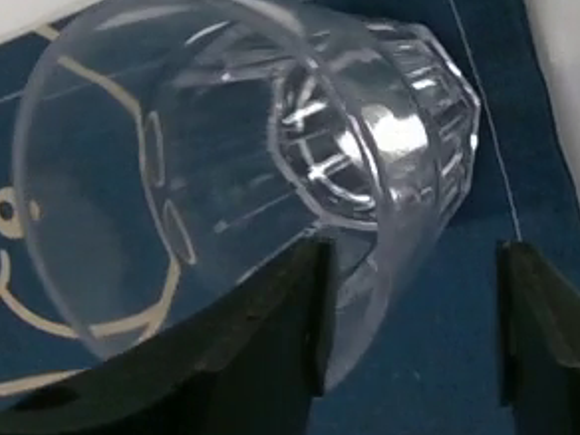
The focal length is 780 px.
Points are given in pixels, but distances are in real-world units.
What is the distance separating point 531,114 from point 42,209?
169mm

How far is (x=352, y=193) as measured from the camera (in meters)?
0.218

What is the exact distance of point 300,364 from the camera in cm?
12.5

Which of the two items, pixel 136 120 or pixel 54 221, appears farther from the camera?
pixel 54 221

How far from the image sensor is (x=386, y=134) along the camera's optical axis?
18.1 cm

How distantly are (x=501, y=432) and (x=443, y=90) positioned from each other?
104 millimetres

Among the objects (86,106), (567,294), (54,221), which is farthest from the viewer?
(54,221)

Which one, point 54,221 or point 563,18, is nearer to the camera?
point 563,18

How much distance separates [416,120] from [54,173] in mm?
135

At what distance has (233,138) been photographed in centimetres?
23.1

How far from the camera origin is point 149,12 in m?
0.231

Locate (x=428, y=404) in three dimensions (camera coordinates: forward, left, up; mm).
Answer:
(241, -43, -57)

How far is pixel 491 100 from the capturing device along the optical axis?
204 millimetres

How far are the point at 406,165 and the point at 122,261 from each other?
129mm

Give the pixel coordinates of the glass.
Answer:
[249, 185]

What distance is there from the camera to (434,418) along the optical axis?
0.241 m

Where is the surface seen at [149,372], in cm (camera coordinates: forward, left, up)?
(9.1, 1.5, -1.7)

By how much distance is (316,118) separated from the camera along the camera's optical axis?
0.704ft
